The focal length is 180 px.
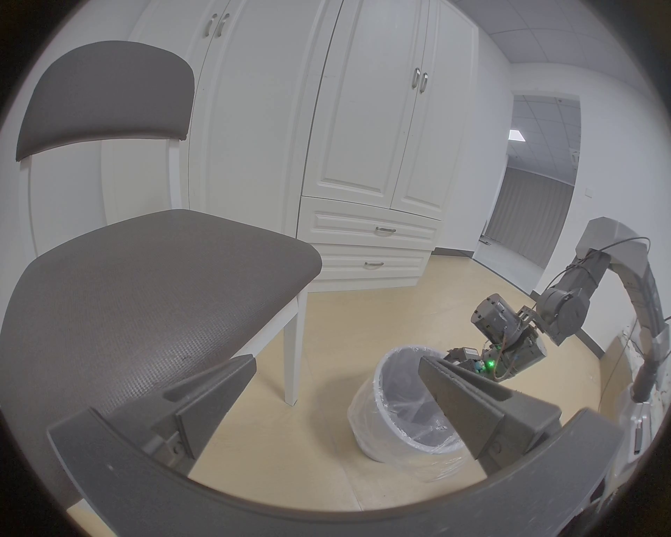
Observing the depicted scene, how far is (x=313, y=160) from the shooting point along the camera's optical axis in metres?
0.577

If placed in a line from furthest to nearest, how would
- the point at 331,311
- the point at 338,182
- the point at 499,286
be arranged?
the point at 499,286 → the point at 331,311 → the point at 338,182

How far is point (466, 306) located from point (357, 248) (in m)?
0.857

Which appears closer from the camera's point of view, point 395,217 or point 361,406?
point 361,406

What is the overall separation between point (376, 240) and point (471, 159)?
63.74 inches

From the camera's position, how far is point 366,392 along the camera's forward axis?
11.02 inches

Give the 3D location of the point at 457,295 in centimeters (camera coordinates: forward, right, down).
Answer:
(113.1, 86.7, 18.2)

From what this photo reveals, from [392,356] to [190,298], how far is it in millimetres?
356

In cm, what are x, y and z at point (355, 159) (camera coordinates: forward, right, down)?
(62.1, 7.8, -41.6)

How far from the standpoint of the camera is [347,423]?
38.8cm

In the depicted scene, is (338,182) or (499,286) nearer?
(338,182)

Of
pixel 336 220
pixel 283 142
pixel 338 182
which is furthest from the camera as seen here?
pixel 336 220

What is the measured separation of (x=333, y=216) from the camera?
0.701 m

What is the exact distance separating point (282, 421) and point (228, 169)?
2.487ft

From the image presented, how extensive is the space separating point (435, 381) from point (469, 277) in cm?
188.5

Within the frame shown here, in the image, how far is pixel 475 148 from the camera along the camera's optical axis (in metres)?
1.316

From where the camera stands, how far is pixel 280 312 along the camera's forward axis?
8.15 inches

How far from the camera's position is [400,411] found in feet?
1.044

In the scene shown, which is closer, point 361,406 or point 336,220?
point 361,406

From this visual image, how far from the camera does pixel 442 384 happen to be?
0.063 metres

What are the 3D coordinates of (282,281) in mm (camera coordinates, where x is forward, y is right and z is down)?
(154, -46, 10)

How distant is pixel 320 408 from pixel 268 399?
14.5cm

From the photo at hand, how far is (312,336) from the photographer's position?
0.646 meters
